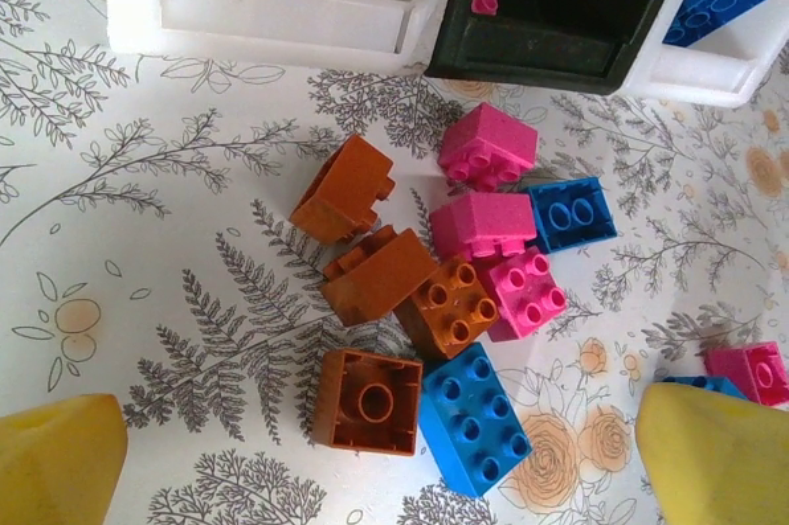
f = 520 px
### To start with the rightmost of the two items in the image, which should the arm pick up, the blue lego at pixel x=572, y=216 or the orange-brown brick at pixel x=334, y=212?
the blue lego

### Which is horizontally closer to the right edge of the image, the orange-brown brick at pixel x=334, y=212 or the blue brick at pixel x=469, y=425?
the blue brick

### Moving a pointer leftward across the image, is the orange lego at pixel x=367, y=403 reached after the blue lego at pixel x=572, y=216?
yes

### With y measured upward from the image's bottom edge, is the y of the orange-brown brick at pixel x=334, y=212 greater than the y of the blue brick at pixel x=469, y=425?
yes

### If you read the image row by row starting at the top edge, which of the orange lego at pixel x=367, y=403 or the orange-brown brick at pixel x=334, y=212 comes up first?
the orange-brown brick

